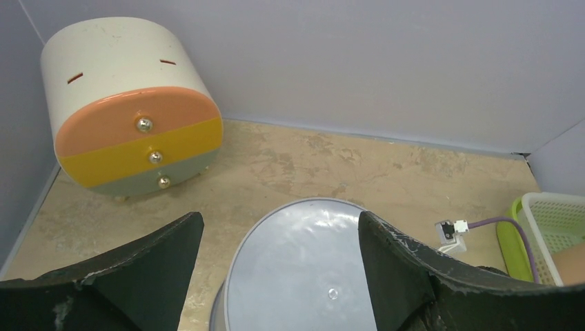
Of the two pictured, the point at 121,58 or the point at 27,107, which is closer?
the point at 121,58

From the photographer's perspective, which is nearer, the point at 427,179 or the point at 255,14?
the point at 255,14

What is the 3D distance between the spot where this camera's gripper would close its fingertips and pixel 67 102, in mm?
363

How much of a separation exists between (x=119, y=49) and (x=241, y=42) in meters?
0.214

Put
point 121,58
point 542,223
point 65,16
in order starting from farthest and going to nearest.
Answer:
point 542,223
point 65,16
point 121,58

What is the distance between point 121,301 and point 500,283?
90mm

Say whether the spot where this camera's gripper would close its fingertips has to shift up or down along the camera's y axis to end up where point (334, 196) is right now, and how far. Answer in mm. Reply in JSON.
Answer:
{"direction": "down", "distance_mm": 37}

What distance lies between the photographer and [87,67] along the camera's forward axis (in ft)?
1.238

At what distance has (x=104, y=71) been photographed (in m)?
0.375

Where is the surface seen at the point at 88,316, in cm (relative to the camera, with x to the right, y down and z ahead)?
(-4.6, 3.2, 6.4)

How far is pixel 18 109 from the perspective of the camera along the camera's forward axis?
1.601 feet

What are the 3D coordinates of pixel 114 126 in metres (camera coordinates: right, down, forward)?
(-0.236, -0.054, 0.381)

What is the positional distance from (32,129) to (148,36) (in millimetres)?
290

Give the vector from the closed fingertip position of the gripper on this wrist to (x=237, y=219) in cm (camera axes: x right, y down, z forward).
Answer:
(-10.6, 7.4, 42.1)

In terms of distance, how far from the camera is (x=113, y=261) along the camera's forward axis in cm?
8.3

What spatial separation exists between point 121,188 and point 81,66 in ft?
0.646

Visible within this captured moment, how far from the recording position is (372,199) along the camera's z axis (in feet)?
2.147

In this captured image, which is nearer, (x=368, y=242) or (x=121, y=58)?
(x=368, y=242)

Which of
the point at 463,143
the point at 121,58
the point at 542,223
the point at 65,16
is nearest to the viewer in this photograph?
the point at 121,58

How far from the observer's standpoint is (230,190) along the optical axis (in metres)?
0.598

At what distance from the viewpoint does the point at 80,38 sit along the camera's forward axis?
40.3 centimetres

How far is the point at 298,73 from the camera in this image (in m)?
0.602

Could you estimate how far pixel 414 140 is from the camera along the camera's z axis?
77.3 cm

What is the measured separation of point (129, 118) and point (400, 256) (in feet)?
1.298

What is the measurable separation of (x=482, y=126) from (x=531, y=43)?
9.10 inches

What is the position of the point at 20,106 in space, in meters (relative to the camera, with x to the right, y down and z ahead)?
(-0.460, -0.103, 0.490)

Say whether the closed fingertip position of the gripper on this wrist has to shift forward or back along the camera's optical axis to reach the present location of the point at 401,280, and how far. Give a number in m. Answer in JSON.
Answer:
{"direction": "back", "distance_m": 0.058}
